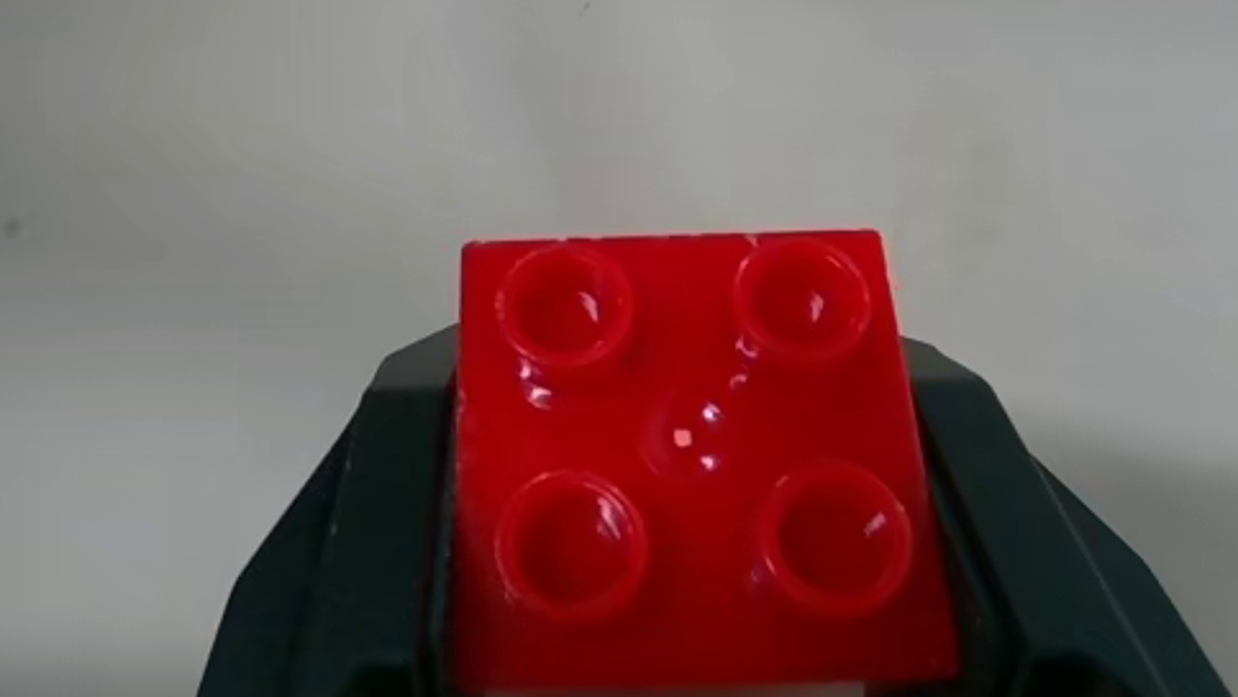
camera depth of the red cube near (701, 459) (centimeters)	6.8
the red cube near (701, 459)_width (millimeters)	32
